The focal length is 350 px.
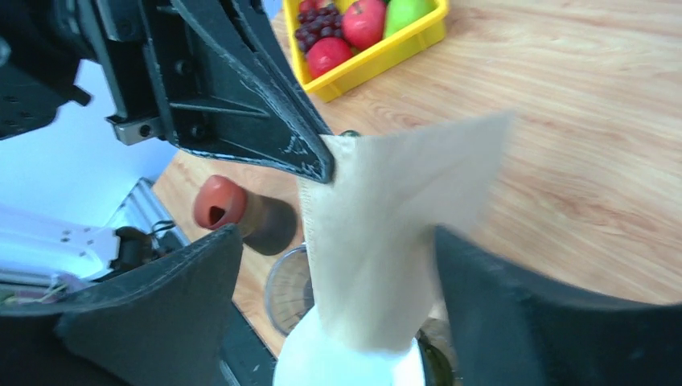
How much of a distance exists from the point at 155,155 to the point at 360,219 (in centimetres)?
79.7

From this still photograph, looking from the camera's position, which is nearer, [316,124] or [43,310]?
[43,310]

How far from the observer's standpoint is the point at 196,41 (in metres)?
0.150

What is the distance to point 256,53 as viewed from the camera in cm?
13.9

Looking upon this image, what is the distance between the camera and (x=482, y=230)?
0.398 m

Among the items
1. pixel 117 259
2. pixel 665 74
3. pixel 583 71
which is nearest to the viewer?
pixel 665 74

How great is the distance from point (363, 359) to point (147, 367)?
0.167 meters

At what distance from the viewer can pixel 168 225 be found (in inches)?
26.80

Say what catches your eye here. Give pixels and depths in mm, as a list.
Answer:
- filter [402, 210]: 137 mm

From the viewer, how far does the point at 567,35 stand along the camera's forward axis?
43.0 centimetres

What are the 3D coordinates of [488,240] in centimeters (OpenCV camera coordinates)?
(17.1, 5.6, 39.0)

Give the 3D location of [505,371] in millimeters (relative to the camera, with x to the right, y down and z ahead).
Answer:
(41, 44, 83)

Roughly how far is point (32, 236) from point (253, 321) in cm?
29.6

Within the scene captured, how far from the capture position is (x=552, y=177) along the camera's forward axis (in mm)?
381

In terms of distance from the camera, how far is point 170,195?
721 mm

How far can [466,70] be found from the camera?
0.483 m

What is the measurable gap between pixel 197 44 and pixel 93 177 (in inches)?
29.19

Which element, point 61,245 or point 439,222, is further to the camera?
point 61,245
